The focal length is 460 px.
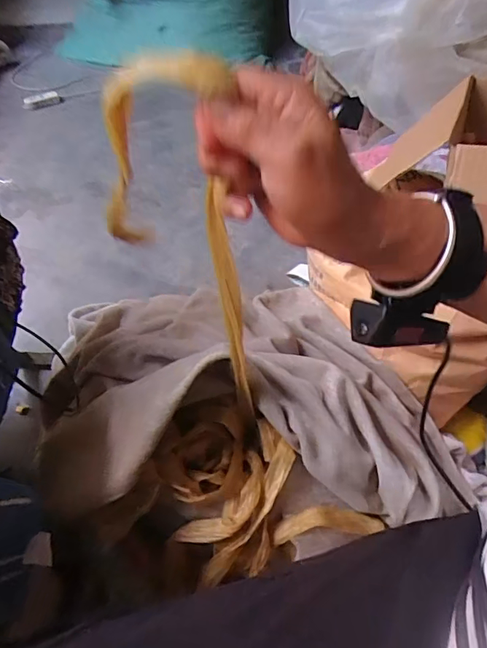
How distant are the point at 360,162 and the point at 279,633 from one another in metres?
0.975

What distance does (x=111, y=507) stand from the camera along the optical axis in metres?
0.511

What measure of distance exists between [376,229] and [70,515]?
45.0 centimetres

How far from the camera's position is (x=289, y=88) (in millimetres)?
225

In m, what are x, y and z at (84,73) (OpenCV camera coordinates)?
(-0.574, -0.903, 1.674)

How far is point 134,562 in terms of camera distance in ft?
1.930

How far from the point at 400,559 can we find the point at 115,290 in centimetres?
94.0

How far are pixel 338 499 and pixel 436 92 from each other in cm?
88.5

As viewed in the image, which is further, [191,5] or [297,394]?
[191,5]

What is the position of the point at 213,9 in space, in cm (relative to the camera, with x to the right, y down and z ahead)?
(-11.0, -115.0, 169.4)

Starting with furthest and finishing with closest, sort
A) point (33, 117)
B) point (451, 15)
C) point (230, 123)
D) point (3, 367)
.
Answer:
1. point (33, 117)
2. point (451, 15)
3. point (3, 367)
4. point (230, 123)

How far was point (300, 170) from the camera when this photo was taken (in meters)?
0.221

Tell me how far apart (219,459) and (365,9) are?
36.84 inches

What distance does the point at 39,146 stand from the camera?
1.464 metres

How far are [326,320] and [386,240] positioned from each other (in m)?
0.455

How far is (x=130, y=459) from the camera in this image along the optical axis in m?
0.485

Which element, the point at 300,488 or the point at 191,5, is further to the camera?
the point at 191,5

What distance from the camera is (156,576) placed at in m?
0.590

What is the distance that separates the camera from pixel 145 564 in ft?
1.943

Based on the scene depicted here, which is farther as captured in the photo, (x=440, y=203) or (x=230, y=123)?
(x=440, y=203)

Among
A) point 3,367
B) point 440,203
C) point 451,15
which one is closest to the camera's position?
point 440,203

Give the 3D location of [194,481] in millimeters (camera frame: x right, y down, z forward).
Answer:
(-58, 185, 543)

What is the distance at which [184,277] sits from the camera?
1082 mm
